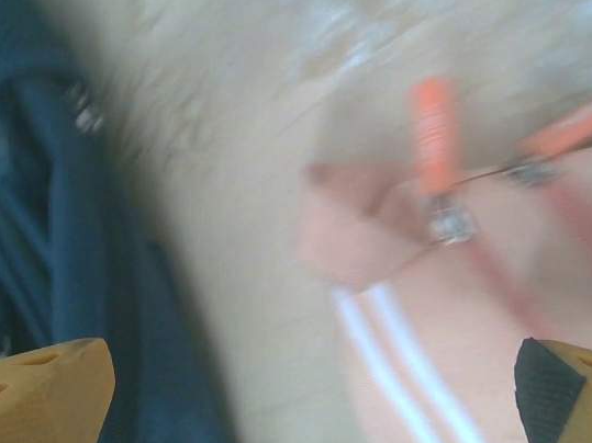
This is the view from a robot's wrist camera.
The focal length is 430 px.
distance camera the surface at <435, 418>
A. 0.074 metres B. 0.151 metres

B. 0.151 metres

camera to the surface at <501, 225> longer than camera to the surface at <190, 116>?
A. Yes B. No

B. No

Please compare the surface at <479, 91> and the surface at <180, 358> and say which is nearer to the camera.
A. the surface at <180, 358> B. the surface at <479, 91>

B. the surface at <479, 91>

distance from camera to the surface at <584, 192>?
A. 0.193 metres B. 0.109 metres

B. 0.109 metres

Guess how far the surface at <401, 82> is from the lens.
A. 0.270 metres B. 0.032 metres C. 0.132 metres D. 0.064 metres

C. 0.132 metres

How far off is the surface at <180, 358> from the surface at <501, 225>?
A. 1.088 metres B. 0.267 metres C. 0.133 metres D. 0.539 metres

C. 0.133 metres

